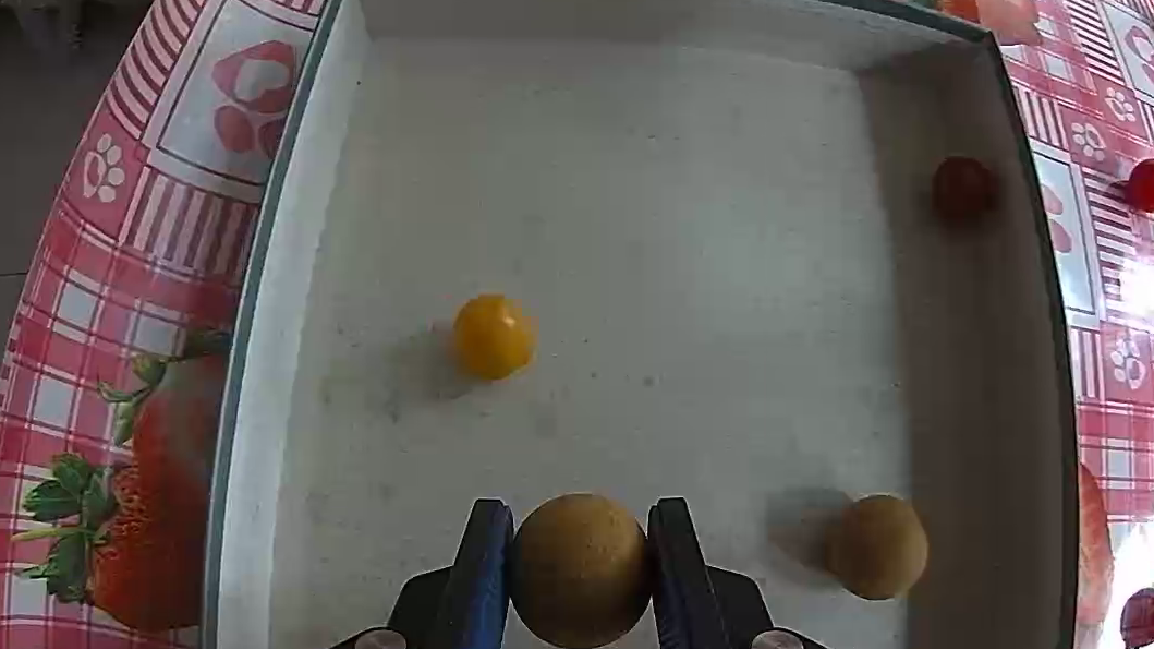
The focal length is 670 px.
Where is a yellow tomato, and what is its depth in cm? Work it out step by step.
Pixel: (493, 332)
Opposite edges: (487, 379), (501, 296)
Apparent size = √((501 − 487)² + (379 − 296)²) = 84 px
Physical size ≈ 2.0 cm
Depth = focal length × physical size ÷ apparent size = 670 × 2.0 ÷ 84 = 16.0 cm
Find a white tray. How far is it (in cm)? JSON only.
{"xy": [692, 164], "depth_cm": 19.1}
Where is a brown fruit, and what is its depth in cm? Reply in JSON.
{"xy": [577, 563], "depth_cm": 10.6}
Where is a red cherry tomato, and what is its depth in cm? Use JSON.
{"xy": [1146, 193], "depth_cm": 19.0}
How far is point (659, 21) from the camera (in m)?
0.193
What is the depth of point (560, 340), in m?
0.175
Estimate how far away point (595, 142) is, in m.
0.192
